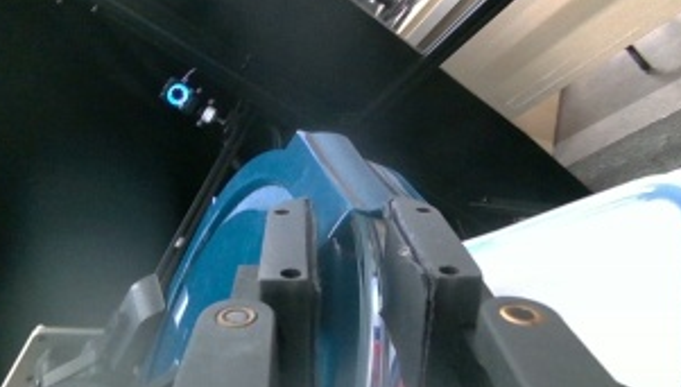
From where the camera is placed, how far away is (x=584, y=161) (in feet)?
5.529

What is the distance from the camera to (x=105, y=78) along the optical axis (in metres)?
1.332

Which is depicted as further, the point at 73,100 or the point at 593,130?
the point at 593,130

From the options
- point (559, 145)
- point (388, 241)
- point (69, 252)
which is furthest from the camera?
point (559, 145)

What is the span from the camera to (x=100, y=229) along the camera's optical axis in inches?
46.72

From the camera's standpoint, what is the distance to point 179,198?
1.317 metres

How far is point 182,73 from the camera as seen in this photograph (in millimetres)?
1415

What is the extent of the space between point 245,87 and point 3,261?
2.453 feet

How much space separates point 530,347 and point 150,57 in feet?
4.914

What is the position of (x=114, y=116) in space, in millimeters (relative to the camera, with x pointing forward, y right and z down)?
(1311, -622, -211)

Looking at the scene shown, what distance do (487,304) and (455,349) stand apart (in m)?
0.011

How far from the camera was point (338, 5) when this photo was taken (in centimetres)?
118.7

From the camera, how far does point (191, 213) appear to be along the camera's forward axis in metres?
1.276

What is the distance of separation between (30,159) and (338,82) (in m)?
0.806

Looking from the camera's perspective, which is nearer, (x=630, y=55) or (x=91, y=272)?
(x=91, y=272)

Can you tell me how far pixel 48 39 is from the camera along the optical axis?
1279 millimetres

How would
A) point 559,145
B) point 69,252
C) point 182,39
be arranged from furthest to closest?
point 559,145 → point 182,39 → point 69,252

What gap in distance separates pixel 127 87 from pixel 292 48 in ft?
1.600

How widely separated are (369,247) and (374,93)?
126.2 cm

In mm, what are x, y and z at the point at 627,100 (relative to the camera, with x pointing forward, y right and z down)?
(1656, 919, -297)

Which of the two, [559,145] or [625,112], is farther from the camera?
[559,145]

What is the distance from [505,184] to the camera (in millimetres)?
1445

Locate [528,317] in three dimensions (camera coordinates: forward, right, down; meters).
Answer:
(0.072, 0.027, 0.018)
